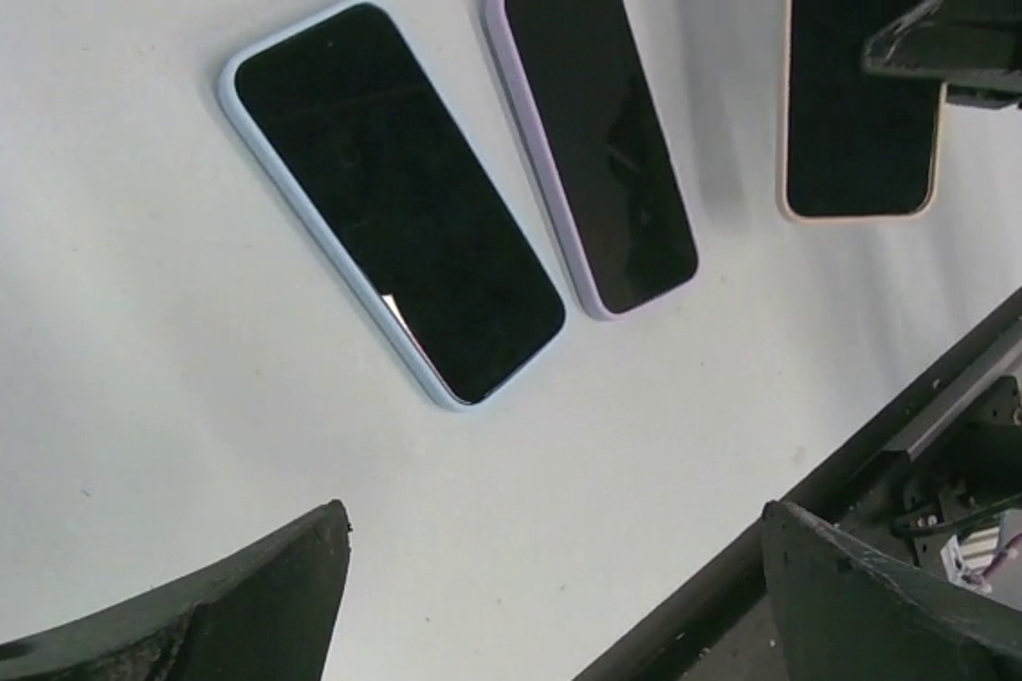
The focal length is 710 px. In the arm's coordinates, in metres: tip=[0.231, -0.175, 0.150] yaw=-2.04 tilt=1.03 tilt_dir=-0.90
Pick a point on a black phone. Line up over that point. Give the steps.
Black phone: at (862, 130)
Spot straight below the gripper: (340, 488)
Gap right in the image ≈ 0.220 m
Gap up in the image ≈ 0.163 m
Image right, in the arm's axes = (cos(yaw), sin(yaw)) = (cos(-2.04), sin(-2.04)) = (-0.452, -0.892)
Image up, in the arm's axes = (-sin(yaw), cos(yaw)) = (0.892, -0.452)
Move = gap right × image right + gap up × image up = 0.220 × (-0.452, -0.892) + 0.163 × (0.892, -0.452) = (0.046, -0.270) m
Goal = tip + move = (0.231, -0.175) + (0.046, -0.270) = (0.277, -0.445) m
Length of the move = √(0.046² + (-0.270)²) = 0.274 m
Lined up before moving (within 0.02 m)? 0.274 ≥ 0.02, so no
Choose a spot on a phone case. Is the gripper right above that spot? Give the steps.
Phone case: at (249, 130)
Spot straight below the gripper: (340, 488)
Gap right in the image ≈ -0.036 m
Gap up in the image ≈ 0.123 m
Image right, in the arm's axes = (cos(yaw), sin(yaw)) = (cos(-2.04), sin(-2.04)) = (-0.452, -0.892)
Image up, in the arm's axes = (-sin(yaw), cos(yaw)) = (0.892, -0.452)
Move = gap right × image right + gap up × image up = -0.036 × (-0.452, -0.892) + 0.123 × (0.892, -0.452) = (0.126, -0.023) m
Goal = tip + move = (0.231, -0.175) + (0.126, -0.023) = (0.357, -0.198) m
Length of the move = √(0.126² + (-0.023)²) = 0.128 m
Lined up (within 0.02 m)? 0.128 ≥ 0.02, so no
